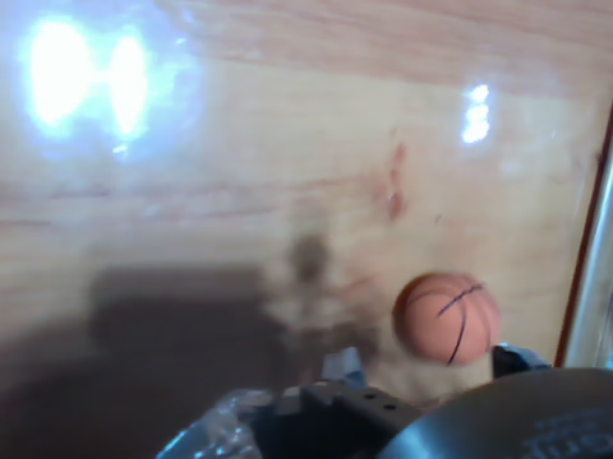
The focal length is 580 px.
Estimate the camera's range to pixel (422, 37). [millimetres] About 387 millimetres
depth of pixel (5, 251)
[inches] About 13 inches
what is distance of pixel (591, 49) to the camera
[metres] About 0.43 metres
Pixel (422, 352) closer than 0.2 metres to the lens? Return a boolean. False
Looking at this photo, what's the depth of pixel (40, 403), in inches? About 13 inches
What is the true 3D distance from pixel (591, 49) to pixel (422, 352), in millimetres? About 262 millimetres
